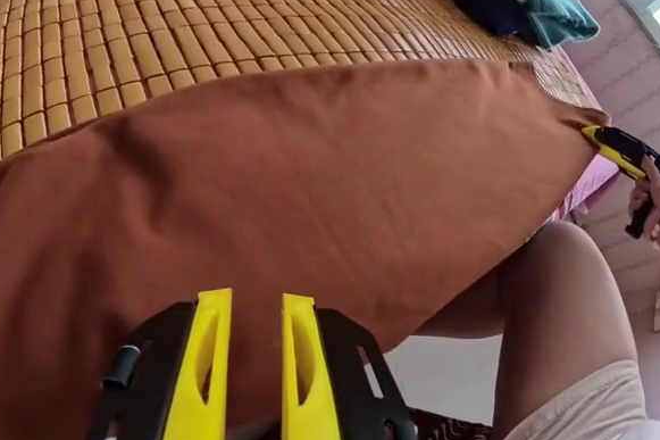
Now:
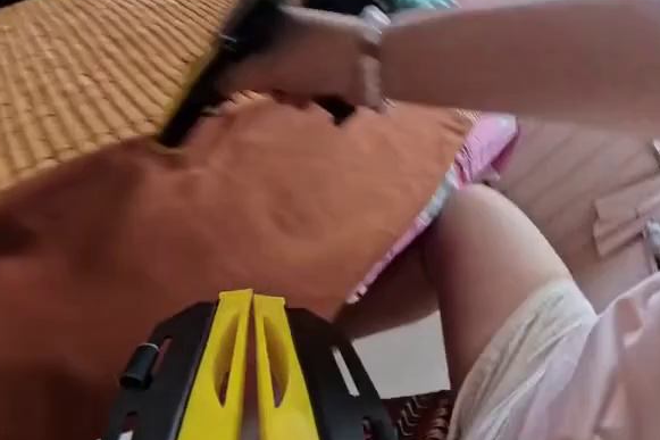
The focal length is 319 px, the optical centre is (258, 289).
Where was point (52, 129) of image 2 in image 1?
[146, 49]
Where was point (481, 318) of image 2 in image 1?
[546, 376]
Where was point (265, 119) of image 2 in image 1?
[383, 87]
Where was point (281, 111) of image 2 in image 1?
[401, 83]
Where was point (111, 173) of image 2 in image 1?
[205, 113]
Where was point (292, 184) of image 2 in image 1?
[403, 169]
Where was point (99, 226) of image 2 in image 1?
[182, 171]
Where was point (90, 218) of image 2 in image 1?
[174, 159]
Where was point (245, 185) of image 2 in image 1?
[354, 159]
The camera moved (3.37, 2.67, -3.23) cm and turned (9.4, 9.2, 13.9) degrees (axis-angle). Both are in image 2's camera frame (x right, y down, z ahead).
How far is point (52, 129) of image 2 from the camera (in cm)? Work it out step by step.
In image 1: (146, 49)
Lens distortion: too large to triangulate
Depth by eye ≈ 36.3 cm
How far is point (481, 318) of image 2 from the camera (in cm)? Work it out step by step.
In image 1: (546, 376)
Lens distortion: too large to triangulate
Depth by eye ≈ 38.4 cm
